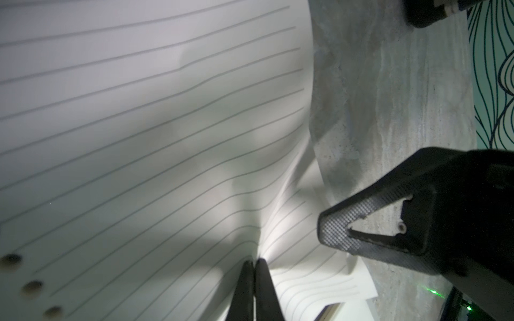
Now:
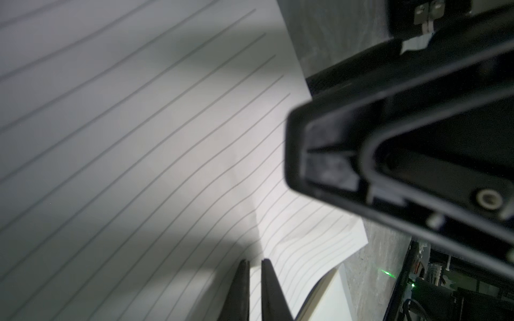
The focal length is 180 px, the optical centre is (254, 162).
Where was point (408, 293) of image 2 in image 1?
[463, 317]
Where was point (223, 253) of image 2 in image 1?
[223, 250]
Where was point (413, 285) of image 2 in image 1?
[469, 308]
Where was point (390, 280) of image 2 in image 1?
[436, 300]
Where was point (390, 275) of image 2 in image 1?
[436, 294]
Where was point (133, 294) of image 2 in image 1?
[134, 283]
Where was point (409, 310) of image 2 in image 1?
out of view
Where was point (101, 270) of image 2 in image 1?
[104, 256]
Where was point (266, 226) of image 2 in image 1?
[269, 225]
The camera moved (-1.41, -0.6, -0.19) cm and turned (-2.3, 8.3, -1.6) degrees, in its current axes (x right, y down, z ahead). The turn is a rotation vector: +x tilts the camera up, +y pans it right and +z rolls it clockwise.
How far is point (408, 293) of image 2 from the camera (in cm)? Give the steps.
Same point in image 1: (463, 317)
Lens distortion: small, but non-square pixels can throw off triangulation
Depth by eye ≈ 34.2 cm
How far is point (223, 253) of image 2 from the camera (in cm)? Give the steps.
Same point in image 1: (223, 250)
Lens distortion: small, but non-square pixels can throw off triangulation
Depth by eye ≈ 9.1 cm
